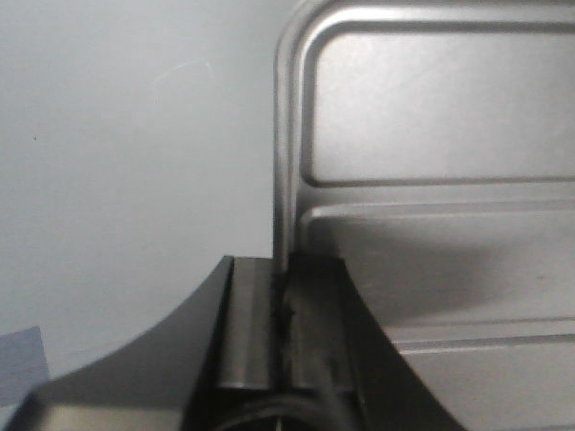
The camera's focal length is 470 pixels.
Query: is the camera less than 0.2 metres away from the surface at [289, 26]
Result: yep
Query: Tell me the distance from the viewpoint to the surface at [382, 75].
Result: 0.104 metres
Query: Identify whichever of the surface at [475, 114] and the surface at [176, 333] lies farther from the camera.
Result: the surface at [475, 114]
